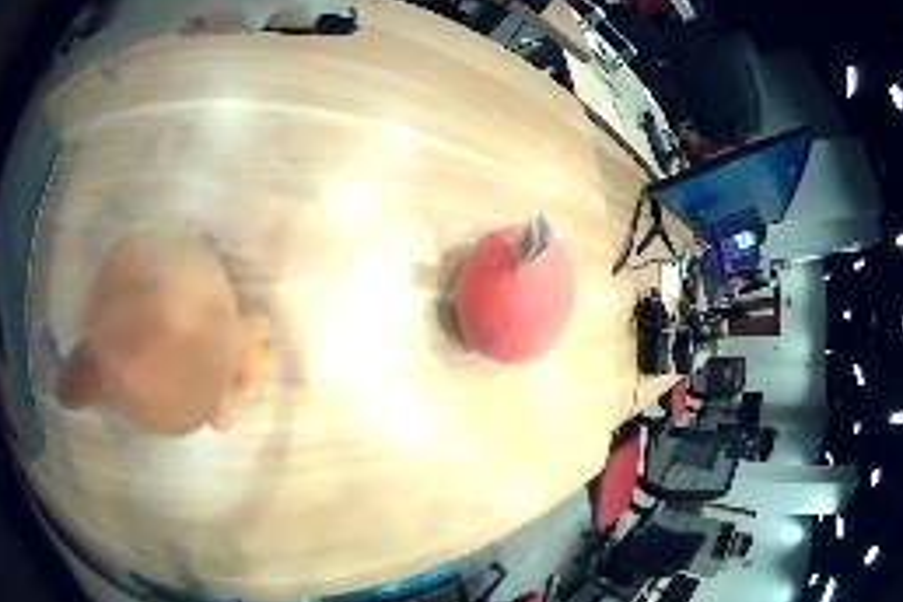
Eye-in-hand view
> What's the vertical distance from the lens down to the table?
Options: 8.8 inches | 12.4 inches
8.8 inches
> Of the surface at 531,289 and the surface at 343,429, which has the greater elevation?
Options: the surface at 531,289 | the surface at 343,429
the surface at 531,289
